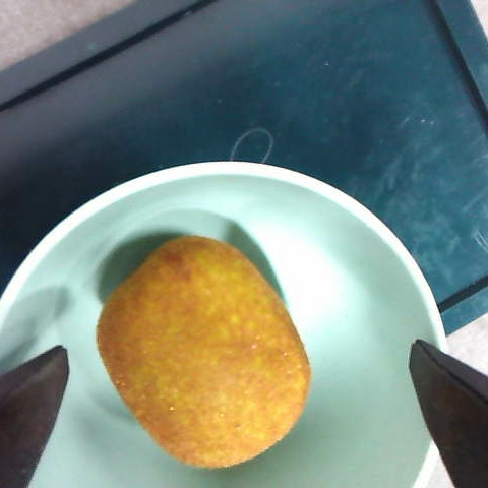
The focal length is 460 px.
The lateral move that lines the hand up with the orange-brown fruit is 13 millimeters left.
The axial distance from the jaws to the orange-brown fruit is 9 millimeters.
